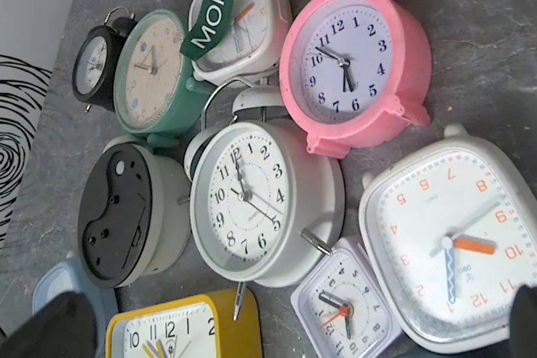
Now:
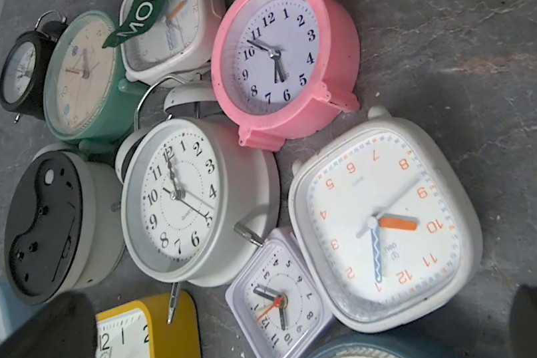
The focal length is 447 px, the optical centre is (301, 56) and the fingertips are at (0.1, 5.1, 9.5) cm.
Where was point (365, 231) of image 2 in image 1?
[439, 251]
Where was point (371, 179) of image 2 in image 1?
[446, 198]
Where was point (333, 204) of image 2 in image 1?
[405, 220]
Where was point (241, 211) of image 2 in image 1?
[308, 217]
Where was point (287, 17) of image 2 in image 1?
[357, 26]
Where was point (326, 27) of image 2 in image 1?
[399, 39]
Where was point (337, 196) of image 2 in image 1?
[409, 212]
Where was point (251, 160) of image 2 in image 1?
[318, 167]
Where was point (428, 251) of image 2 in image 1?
[505, 277]
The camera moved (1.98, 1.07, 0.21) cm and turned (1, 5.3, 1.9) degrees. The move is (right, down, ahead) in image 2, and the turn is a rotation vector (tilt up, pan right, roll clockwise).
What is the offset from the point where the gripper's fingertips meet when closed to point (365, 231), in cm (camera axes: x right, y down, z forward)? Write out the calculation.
Match in image 1: (439, 251)
Lens distortion: small
Corrected for the turn = (439, 251) rotated by (-1, -5.3, -1.9) degrees = (402, 252)
Disparity in x = 402 - 365 = 37 px
Pixels from centre = 402 - 301 = 101 px
Depth = (focal length · move right - pixels from centre · move ahead) / disparity = (447 · 1.98 - 101 · 0.21) / 37 = (885.06 - 21.21) / 37 = 863.85 / 37 = 23.3 cm
Right of the camera ≈ 3.4 cm
Down from the camera ≈ 8.6 cm
From the fingertips = (right, down, depth) - fingertips = (3.4, 8.6, 23.3) - (0.1, 5.1, 9.5) = (3.3, 3.5, 13.8) cm
Would the fingertips close on that exact spot? no
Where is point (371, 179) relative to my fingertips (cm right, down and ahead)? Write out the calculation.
Match in image 1: (446, 198)
Lens distortion: small
Corrected for the turn = (446, 198) rotated by (-1, -5.3, -1.9) degrees = (407, 199)
Disparity in x = 407 - 371 = 36 px
Pixels from centre = 407 - 301 = 106 px
Depth = (focal length · move right - pixels from centre · move ahead) / disparity = (447 · 1.98 - 106 · 0.21) / 36 = (885.06 - 22.26) / 36 = 862.8 / 36 = 24.0 cm
Right of the camera ≈ 3.8 cm
Down from the camera ≈ 6.2 cm
From the fingertips = (right, down, depth) - fingertips = (3.8, 6.2, 24.0) - (0.1, 5.1, 9.5) = (3.7, 1.1, 14.5) cm
Would the fingertips close on that exact spot? no
